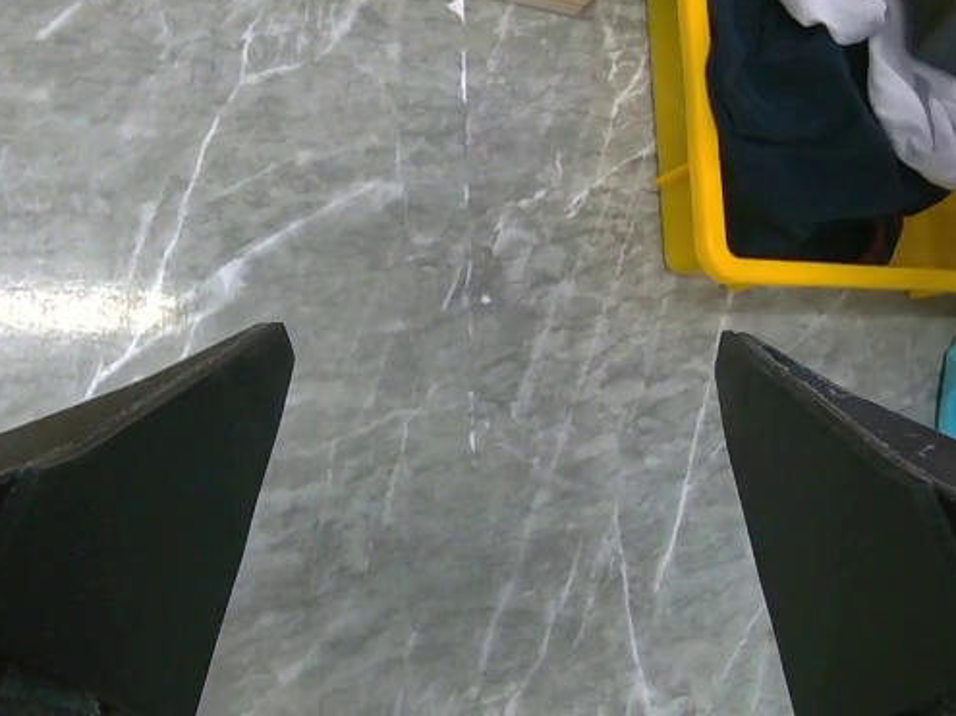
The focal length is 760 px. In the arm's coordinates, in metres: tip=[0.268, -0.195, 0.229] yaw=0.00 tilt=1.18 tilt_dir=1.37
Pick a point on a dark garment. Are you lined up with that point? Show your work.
Dark garment: pixel (817, 190)
Spot straight below the gripper: (311, 405)
Offset right in the image ~ 0.227 m
Offset up in the image ~ 0.111 m
Image right, in the arm's axes = (cos(yaw), sin(yaw)) = (cos(0.00), sin(0.00)) = (1.000, 0.000)
Image up, in the arm's axes = (-sin(yaw), cos(yaw)) = (0.000, 1.000)
Move = offset right * image right + offset up * image up = 0.227 * (1.000, 0.000) + 0.111 * (0.000, 1.000) = (0.227, 0.111) m
Goal = tip + move = (0.268, -0.195) + (0.227, 0.111) = (0.495, -0.084) m
Distance to move = sqrt(0.227**2 + 0.111**2) = 0.253 m
Lined up (within 0.02 m)? 0.253 >= 0.02, so no
